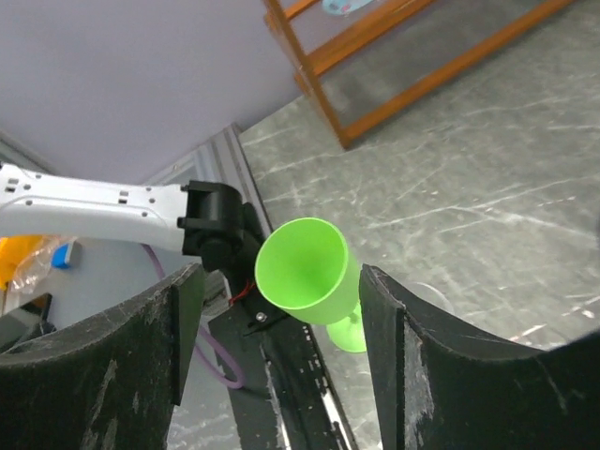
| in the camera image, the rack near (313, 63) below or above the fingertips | above |
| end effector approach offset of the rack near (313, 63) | 14.8 inches |
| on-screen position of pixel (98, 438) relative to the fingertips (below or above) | below |
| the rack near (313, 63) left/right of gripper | right |
